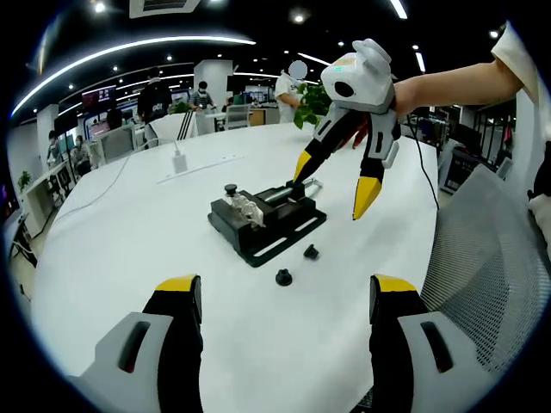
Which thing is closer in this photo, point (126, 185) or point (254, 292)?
point (254, 292)

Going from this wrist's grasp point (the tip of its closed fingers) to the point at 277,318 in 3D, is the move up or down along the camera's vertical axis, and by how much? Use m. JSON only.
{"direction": "down", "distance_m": 0.056}

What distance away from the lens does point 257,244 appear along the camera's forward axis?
9.11 inches

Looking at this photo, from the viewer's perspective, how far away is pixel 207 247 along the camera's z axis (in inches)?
9.08

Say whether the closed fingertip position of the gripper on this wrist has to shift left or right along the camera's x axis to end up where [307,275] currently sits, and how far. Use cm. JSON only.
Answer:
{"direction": "right", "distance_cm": 2.5}

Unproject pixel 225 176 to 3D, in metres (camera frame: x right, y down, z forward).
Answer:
(-0.146, -0.060, 0.443)

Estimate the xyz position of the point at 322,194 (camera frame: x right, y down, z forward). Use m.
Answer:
(0.082, -0.014, 0.369)

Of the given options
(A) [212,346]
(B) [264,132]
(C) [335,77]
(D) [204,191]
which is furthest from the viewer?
(B) [264,132]

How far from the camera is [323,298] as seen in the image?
0.558ft

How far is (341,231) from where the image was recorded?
10.43 inches

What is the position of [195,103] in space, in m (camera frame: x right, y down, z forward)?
(-1.925, -2.152, 3.299)

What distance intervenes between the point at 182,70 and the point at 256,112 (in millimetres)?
3003

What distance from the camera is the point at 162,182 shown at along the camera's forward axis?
1.360ft

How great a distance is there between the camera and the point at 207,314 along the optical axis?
0.479 feet

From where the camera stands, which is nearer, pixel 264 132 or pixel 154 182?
pixel 154 182

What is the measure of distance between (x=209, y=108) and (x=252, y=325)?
4.421 metres

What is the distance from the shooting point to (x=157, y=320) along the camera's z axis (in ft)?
0.155

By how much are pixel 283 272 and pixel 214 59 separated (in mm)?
6484

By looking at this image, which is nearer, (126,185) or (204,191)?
(204,191)

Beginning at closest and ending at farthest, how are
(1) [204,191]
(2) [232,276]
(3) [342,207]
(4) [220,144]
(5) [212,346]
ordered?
(5) [212,346], (2) [232,276], (3) [342,207], (1) [204,191], (4) [220,144]

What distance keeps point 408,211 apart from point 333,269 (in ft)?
0.780

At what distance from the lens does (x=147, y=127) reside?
79.7 cm

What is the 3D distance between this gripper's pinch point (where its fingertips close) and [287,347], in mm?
72

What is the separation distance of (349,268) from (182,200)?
32.9cm

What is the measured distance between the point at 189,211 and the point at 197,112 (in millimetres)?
1069

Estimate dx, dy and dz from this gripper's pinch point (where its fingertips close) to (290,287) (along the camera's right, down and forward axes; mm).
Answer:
(5, 36, 67)

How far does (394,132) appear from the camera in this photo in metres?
0.170
